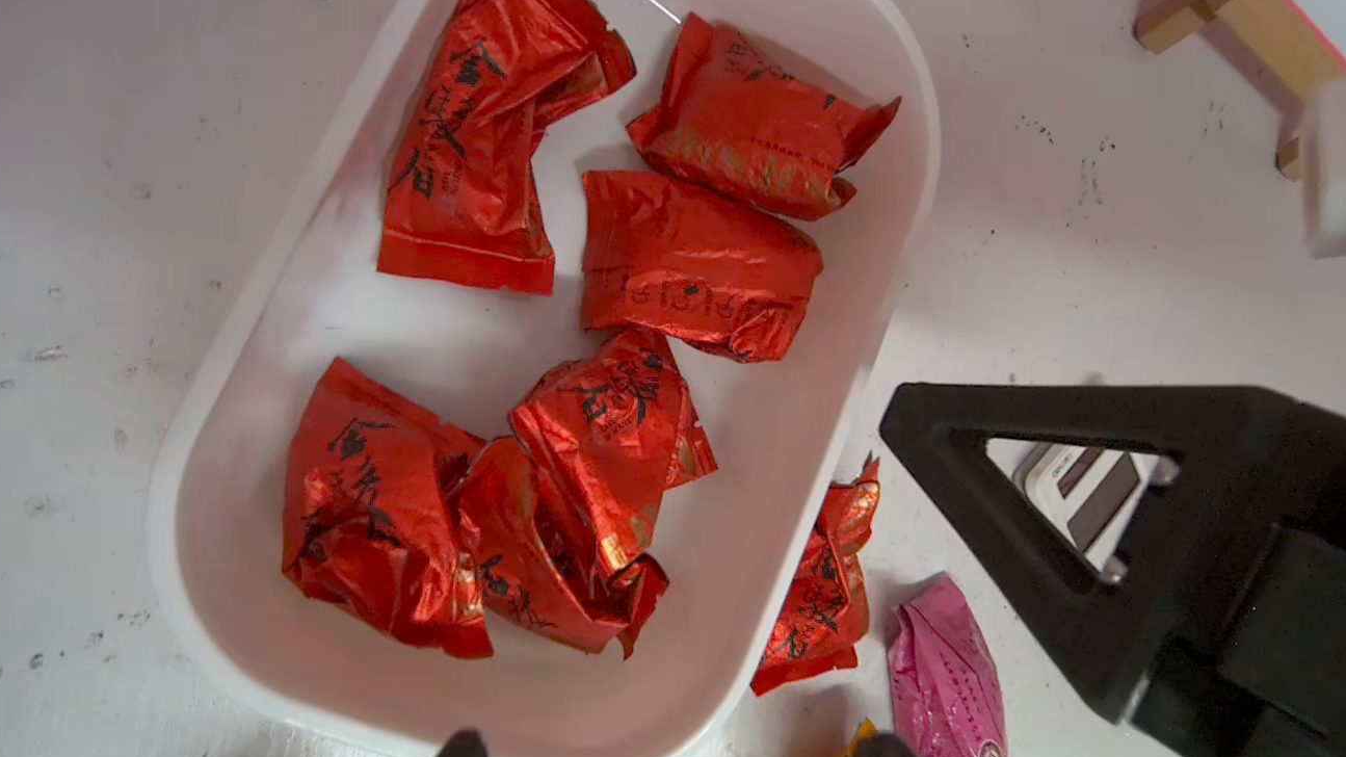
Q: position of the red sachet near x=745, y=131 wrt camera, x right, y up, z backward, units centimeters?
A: (2.6, 7.6, -22.8)
